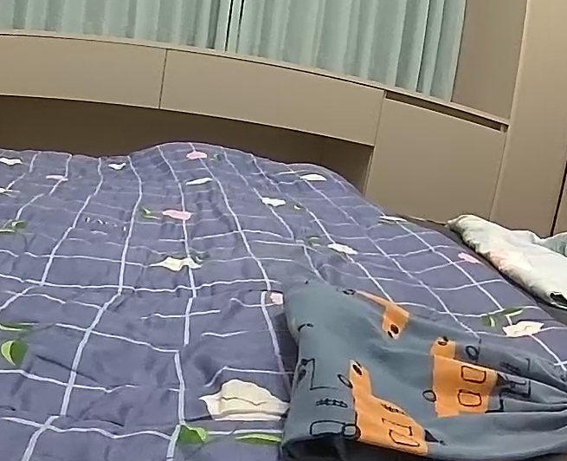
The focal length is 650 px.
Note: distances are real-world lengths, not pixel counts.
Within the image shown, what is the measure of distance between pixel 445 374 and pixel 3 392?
26.1 cm

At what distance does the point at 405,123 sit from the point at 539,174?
559 millimetres

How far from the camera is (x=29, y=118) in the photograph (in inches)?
78.55

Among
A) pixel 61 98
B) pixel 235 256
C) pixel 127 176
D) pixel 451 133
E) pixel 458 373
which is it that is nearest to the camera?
pixel 458 373

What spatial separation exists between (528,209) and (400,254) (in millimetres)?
1585

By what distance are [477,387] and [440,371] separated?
0.084ft

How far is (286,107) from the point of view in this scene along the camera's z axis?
2.018 metres

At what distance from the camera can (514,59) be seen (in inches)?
86.29

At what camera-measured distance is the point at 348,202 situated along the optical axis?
1179 millimetres

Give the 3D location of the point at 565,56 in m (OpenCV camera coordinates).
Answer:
(1.049, -0.681, 2.183)

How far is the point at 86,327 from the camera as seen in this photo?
43.6 cm

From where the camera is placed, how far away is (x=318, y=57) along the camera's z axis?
245.8 centimetres

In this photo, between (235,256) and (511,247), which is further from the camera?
(511,247)

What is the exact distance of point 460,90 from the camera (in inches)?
100.91

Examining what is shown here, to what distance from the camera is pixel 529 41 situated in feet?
7.036

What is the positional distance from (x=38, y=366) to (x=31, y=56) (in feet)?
5.546

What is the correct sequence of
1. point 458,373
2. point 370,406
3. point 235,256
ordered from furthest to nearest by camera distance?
point 235,256 → point 458,373 → point 370,406

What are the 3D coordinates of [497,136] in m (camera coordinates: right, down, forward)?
(0.752, -0.355, 2.188)

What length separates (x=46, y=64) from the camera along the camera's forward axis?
1833 mm

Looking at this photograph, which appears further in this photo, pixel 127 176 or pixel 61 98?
pixel 61 98

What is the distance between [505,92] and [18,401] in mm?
2225

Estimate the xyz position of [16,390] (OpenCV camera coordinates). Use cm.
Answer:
(-14.7, 8.6, 32.9)

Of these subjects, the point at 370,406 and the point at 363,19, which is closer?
the point at 370,406
